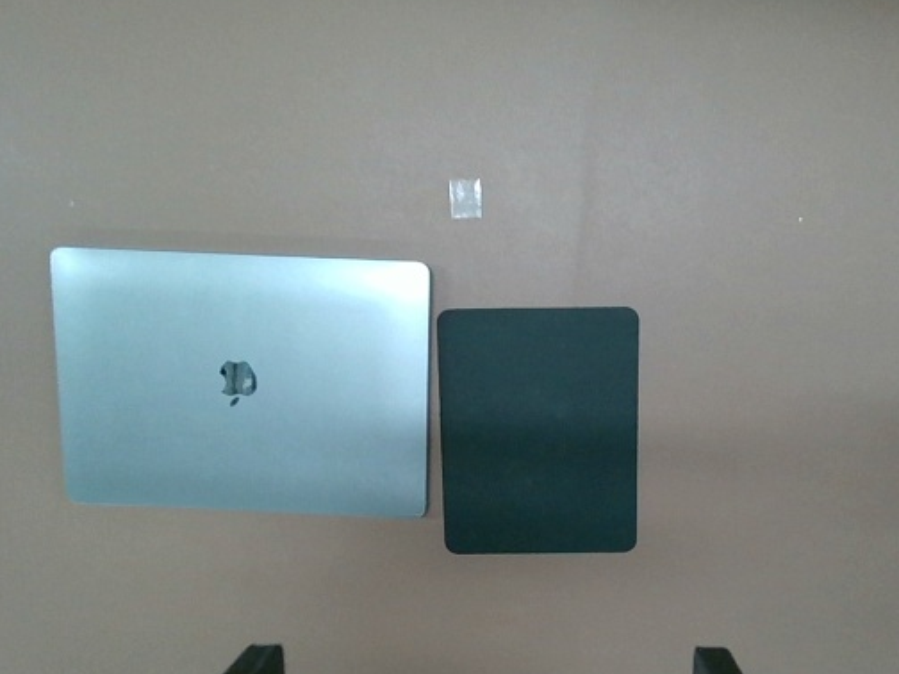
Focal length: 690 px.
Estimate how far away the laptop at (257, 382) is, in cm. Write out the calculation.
Actual span ~ 30.0 cm
Opposite edges: (58, 374), (426, 390)
Span in the image = sqrt((426 - 58)**2 + (390 - 374)**2) = 368 px
Distance = focal length * actual span / span in the image = 690 * 30.0 / 368 = 56.2 cm
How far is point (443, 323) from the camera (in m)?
0.554
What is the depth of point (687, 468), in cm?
57.8
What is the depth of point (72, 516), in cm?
59.0
